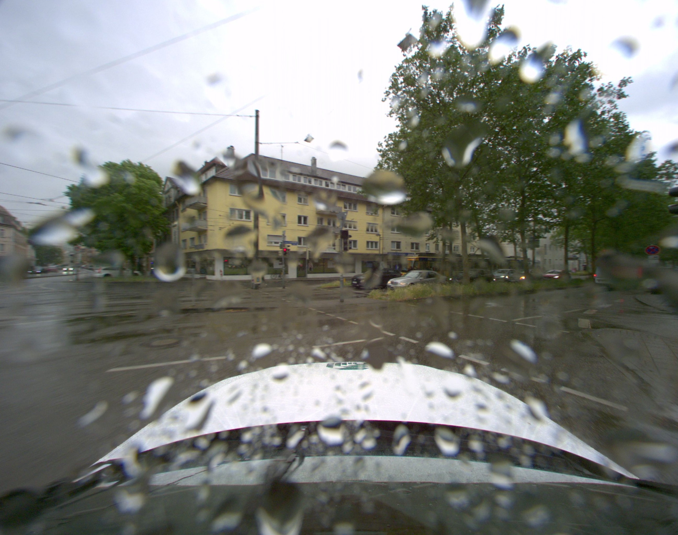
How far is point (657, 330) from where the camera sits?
6366mm

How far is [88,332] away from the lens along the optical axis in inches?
229

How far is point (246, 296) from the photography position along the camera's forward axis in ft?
42.8

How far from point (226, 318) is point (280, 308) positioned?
2.32 meters

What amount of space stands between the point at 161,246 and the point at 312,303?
43.3 metres

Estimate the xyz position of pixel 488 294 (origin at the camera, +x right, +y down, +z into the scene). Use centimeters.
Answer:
(828, 162, 1453)

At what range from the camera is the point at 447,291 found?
13.6 meters

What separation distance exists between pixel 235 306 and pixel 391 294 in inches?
276

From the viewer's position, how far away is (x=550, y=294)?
14.8m

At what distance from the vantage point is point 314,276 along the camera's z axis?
3409 cm

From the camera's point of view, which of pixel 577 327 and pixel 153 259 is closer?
pixel 577 327

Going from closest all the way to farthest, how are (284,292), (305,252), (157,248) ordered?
(284,292) < (305,252) < (157,248)

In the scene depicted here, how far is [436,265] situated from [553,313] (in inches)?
908

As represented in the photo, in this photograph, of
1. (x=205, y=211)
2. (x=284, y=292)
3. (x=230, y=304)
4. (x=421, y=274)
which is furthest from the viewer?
(x=205, y=211)

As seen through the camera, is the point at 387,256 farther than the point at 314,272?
Yes

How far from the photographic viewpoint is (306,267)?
33.4 metres

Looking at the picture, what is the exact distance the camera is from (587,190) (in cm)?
2202

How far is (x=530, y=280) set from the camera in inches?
781

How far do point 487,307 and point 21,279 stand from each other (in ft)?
173

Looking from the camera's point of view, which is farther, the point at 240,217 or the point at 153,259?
the point at 153,259

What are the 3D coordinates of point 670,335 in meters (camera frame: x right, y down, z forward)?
(7.49, 1.58, 5.81)

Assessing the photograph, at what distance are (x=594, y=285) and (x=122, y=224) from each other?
46274 millimetres

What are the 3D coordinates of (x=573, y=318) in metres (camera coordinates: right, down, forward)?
(7.07, 1.59, 7.80)
